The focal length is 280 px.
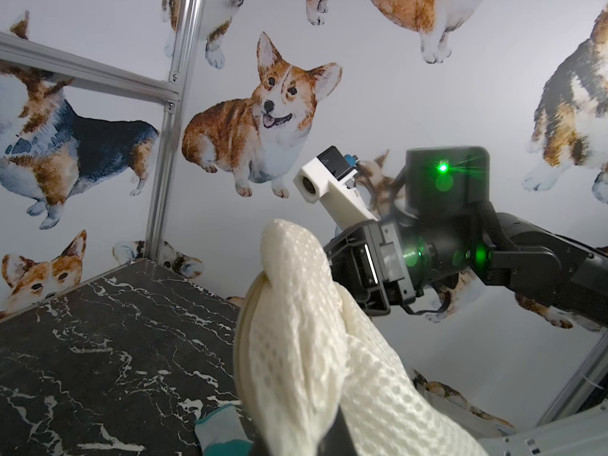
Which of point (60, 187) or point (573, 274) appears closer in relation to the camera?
point (573, 274)

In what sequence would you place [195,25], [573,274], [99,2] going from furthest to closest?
[195,25], [99,2], [573,274]

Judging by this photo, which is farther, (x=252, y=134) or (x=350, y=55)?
(x=252, y=134)

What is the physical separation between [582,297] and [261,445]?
0.342 meters

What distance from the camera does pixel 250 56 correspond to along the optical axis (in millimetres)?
629

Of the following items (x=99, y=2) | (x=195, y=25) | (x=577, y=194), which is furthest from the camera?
(x=195, y=25)

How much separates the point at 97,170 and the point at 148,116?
161 mm

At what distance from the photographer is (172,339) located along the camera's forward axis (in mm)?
569

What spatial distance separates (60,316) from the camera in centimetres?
53.1

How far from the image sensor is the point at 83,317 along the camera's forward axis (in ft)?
1.798

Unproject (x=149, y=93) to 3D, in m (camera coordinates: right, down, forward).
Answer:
(-0.337, -0.276, 0.599)

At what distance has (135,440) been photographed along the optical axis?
1.319ft

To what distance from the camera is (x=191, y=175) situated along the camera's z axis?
29.32 inches

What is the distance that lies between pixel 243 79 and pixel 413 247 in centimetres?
57.4

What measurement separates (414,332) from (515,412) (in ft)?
0.867

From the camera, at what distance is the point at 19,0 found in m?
0.375

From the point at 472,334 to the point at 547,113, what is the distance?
17.44 inches

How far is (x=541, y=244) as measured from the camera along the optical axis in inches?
10.73

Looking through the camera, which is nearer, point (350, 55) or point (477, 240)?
point (477, 240)

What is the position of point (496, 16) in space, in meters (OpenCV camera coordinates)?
(0.341, -0.353, 0.481)

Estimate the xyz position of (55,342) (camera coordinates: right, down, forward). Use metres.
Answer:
(-0.427, 0.182, 0.485)

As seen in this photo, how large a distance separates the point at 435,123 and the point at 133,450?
0.708 meters

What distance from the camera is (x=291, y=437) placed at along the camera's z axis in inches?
2.51
